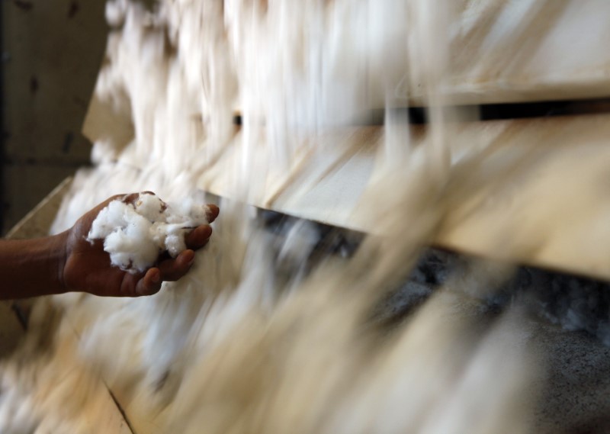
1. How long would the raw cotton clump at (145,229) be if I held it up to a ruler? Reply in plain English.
It's about 5 inches long.
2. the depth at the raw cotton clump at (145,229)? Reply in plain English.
The raw cotton clump at (145,229) sits about 29 inches away.
